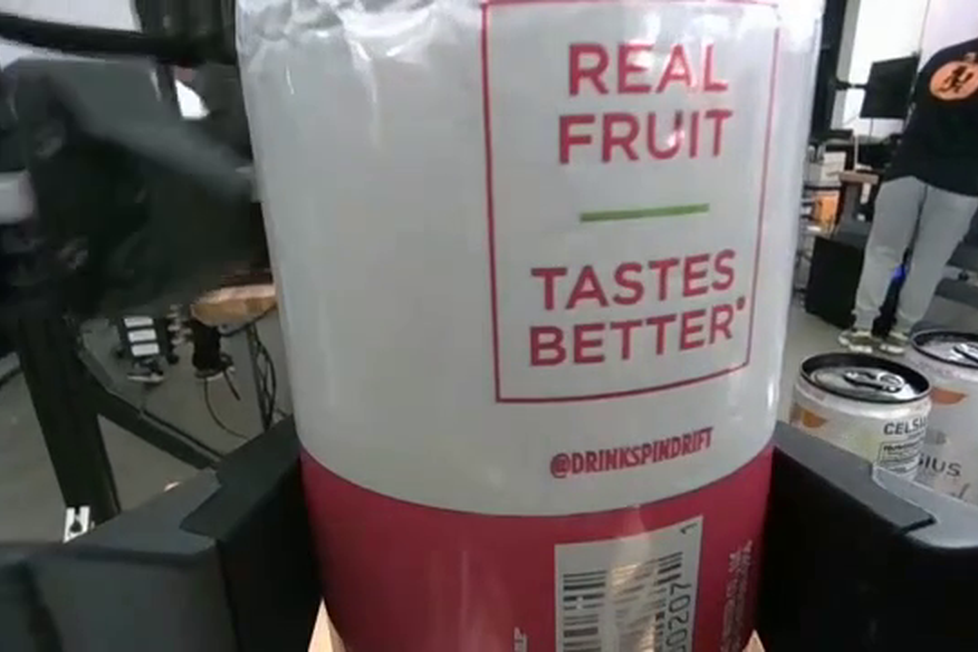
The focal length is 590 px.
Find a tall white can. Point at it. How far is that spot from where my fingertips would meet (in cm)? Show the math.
Where the fingertips would meet: pixel (535, 422), depth ≈ 10.9 cm
Tall white can: pixel (527, 153), depth ≈ 5.3 cm
Forward = object depth - fingertip depth = 5.3 - 10.9 = -5.6 cm
Right of the fingertips ≈ -0.6 cm
Down from the fingertips ≈ -3.4 cm
Straight-line distance = √(forward² + right² + down²) = √((-5.6)² + (-0.6)² + (-3.4)²) = 6.6 cm
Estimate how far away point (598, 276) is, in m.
0.056
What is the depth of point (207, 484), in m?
0.069
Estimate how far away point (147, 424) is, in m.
0.559
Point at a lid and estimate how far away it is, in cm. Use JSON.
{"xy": [870, 379], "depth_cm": 28.3}
